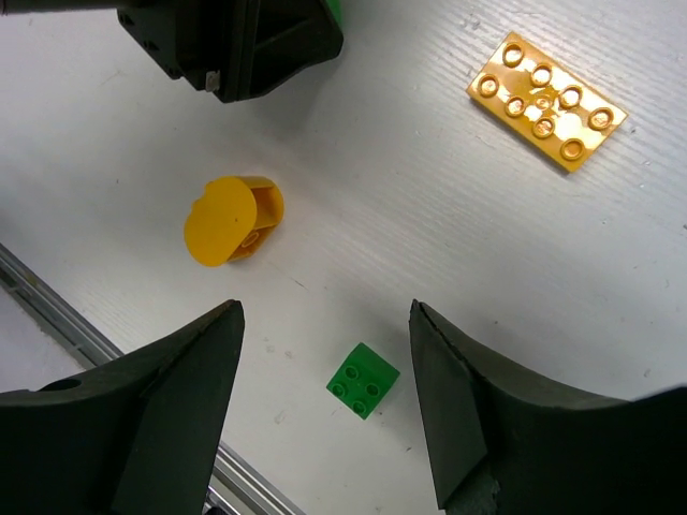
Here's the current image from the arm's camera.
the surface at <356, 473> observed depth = 29 cm
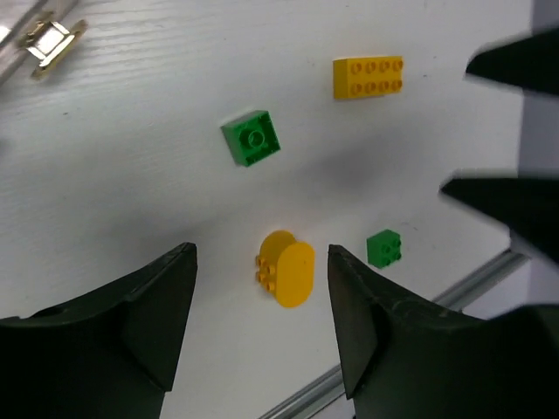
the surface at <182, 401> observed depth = 31 cm
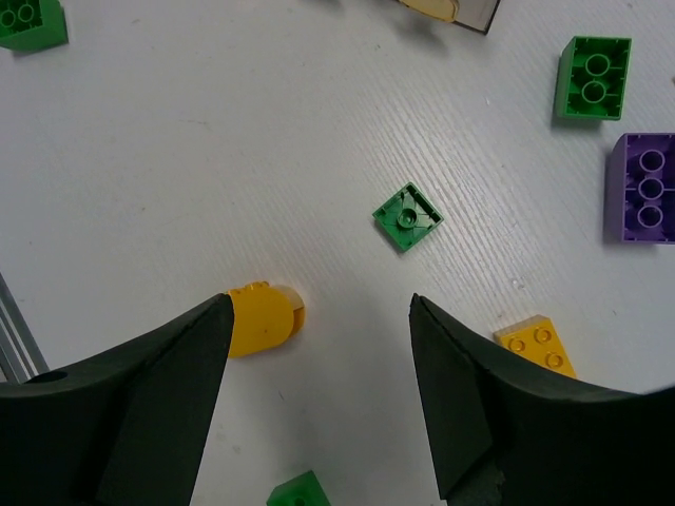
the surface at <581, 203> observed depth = 26 cm
